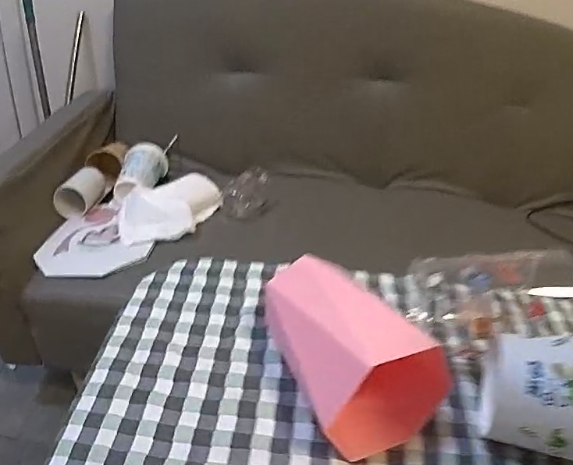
- Which sits in front relative to the camera, the grey sofa at pixel column 359, row 95 or the pink faceted cup at pixel column 352, row 362?
A: the grey sofa
B: the pink faceted cup
- B: the pink faceted cup
- Which object lies further away from the lens, the surface at column 151, row 62 or the surface at column 7, row 114?
A: the surface at column 151, row 62
B: the surface at column 7, row 114
- B: the surface at column 7, row 114
- Tell me which of the surface at column 222, row 453 and the surface at column 56, row 246 sits nearer to the lens.
A: the surface at column 56, row 246
B: the surface at column 222, row 453
- B: the surface at column 222, row 453
- Depth estimate for the surface at column 425, row 102, please.
A: 65.5 centimeters
B: 99.2 centimeters
- B: 99.2 centimeters
- What's the camera depth reading for the surface at column 214, row 444?
A: 14.2 centimeters
B: 20.9 centimeters
- B: 20.9 centimeters
- Need depth of the surface at column 30, row 232 from the camera.
A: 75.3 centimeters
B: 52.2 centimeters
- A: 75.3 centimeters
- How much distance lies between the pink faceted cup at pixel column 352, row 362 and the surface at column 30, row 232, point to point?
A: 73.4 centimeters
B: 153.8 centimeters
C: 16.8 centimeters
D: 35.1 centimeters
- A: 73.4 centimeters
